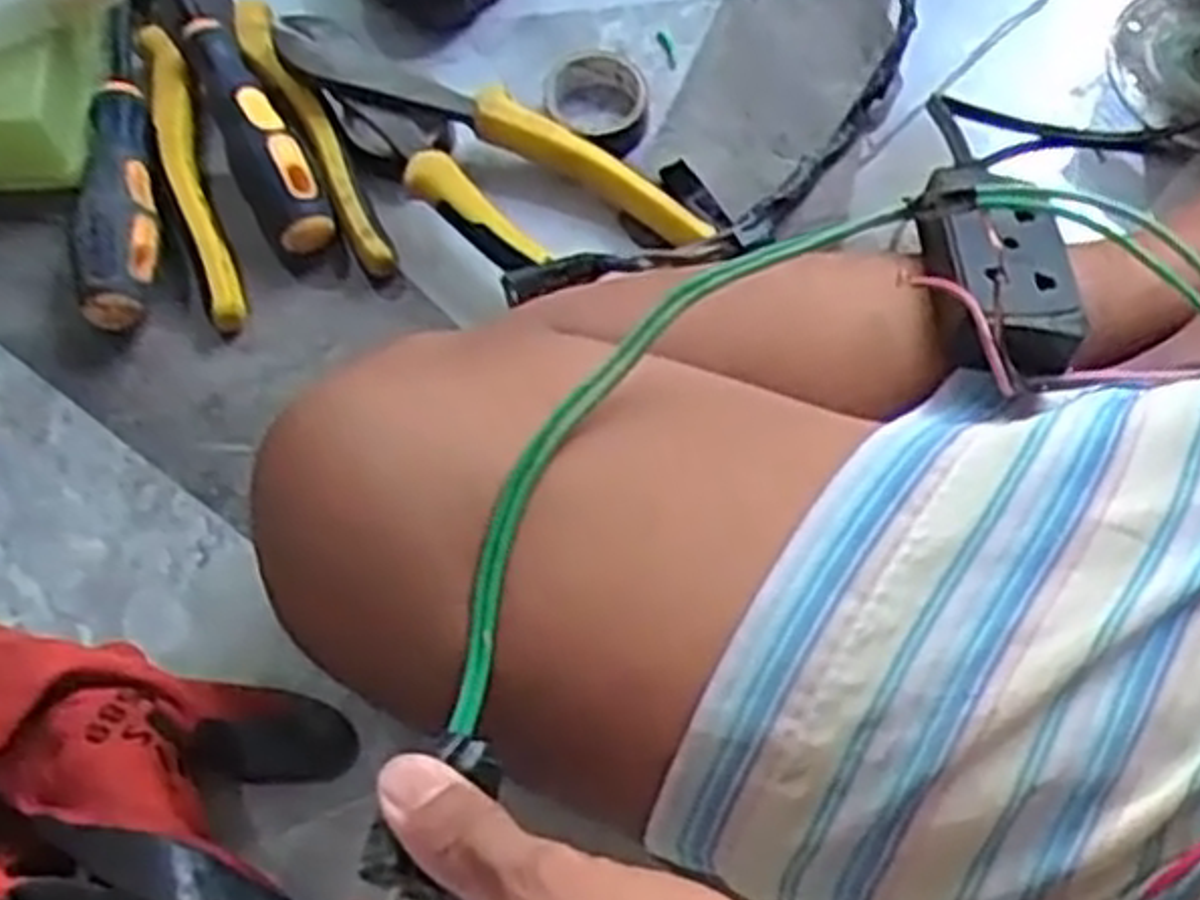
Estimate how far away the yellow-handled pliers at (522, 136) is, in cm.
52.6
